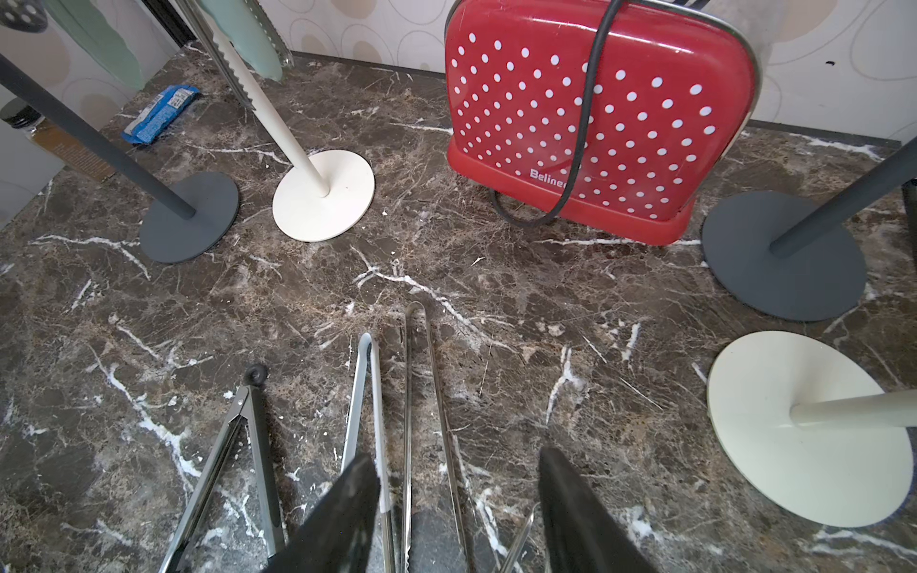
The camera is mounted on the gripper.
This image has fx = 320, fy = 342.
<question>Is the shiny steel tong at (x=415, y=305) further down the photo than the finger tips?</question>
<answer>No.</answer>
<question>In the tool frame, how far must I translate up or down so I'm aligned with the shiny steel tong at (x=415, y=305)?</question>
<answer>Move the gripper 0.09 m down.</answer>
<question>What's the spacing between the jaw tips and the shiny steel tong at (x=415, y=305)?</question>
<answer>0.26 m away.</answer>
